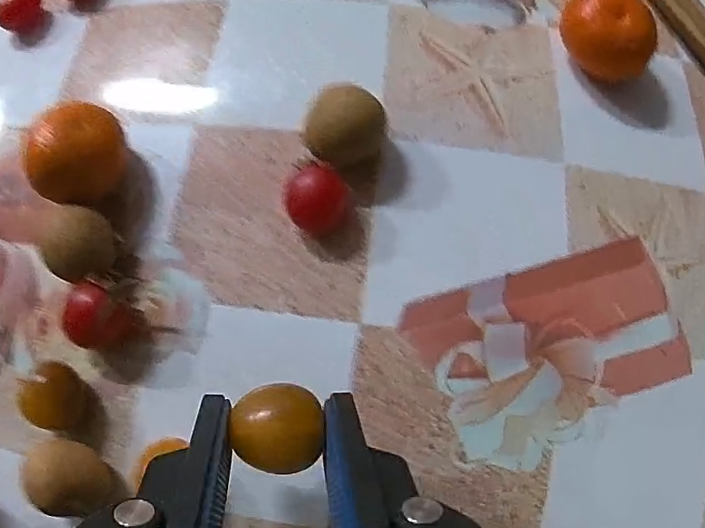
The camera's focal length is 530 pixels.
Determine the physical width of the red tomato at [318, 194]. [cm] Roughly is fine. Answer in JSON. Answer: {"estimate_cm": 2}
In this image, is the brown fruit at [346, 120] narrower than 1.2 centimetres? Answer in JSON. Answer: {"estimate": false}
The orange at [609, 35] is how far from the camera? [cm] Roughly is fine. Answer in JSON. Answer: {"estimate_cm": 14}
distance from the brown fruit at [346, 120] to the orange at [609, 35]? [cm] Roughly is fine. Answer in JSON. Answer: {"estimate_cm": 10}
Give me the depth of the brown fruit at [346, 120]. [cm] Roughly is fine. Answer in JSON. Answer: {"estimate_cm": 15}
